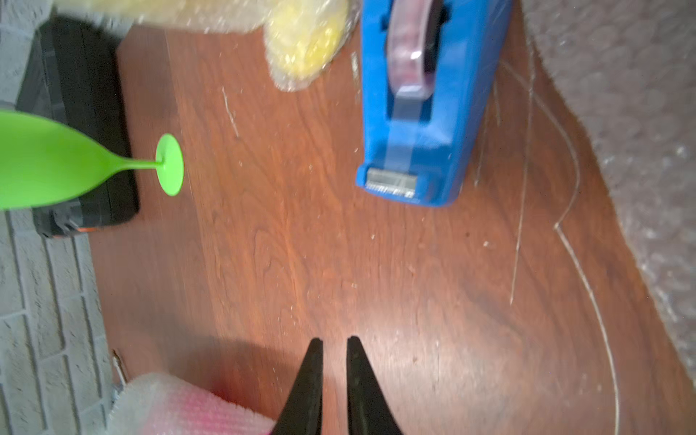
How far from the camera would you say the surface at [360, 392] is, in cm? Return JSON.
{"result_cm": 6.7}
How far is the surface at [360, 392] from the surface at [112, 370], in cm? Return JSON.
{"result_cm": 85.9}
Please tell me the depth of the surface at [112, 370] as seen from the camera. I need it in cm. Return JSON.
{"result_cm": 61.6}
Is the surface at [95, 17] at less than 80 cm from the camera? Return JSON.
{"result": true}
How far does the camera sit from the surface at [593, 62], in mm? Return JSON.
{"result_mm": 102}
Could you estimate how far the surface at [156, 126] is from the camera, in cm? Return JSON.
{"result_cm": 33.2}
